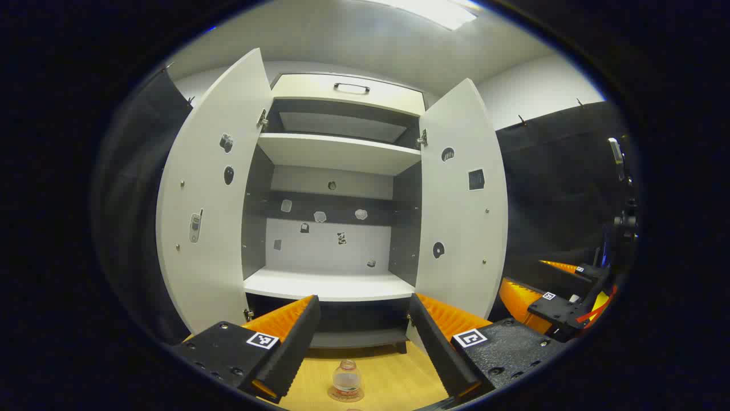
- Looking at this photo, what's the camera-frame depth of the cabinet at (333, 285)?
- Somewhere near 490 millimetres.
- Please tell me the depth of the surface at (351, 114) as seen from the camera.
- Close to 535 millimetres.
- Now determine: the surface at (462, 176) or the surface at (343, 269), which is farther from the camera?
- It would be the surface at (343, 269).
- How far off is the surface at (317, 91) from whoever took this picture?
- Looks like 432 millimetres.
